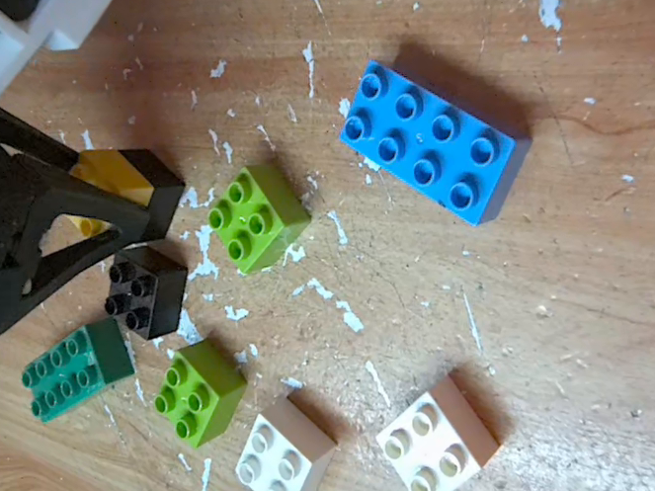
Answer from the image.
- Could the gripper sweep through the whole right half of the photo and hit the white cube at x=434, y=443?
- yes
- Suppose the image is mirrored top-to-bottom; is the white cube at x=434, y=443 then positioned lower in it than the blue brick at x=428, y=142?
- no
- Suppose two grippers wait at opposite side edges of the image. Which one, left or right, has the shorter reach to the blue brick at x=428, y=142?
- right
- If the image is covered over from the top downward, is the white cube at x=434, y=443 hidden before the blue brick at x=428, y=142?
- no
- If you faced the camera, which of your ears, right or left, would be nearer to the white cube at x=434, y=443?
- left
